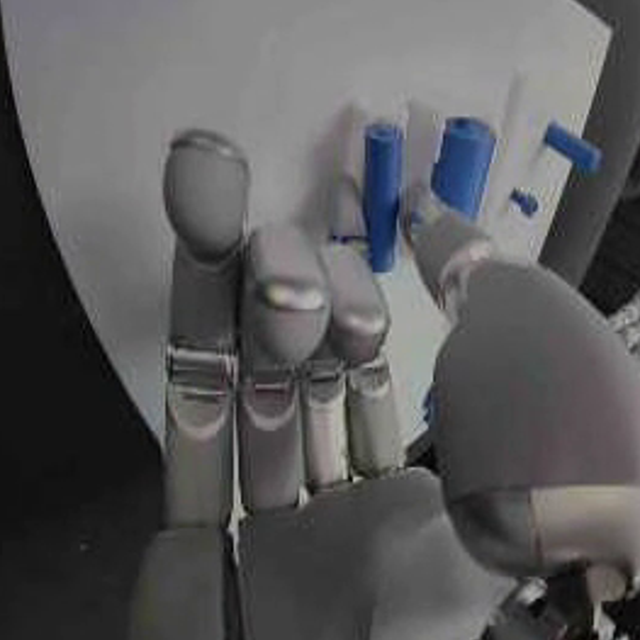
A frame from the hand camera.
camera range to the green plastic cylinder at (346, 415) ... not in this picture
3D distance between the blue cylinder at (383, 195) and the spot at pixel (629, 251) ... 217.7cm
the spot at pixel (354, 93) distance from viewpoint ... 11.5cm
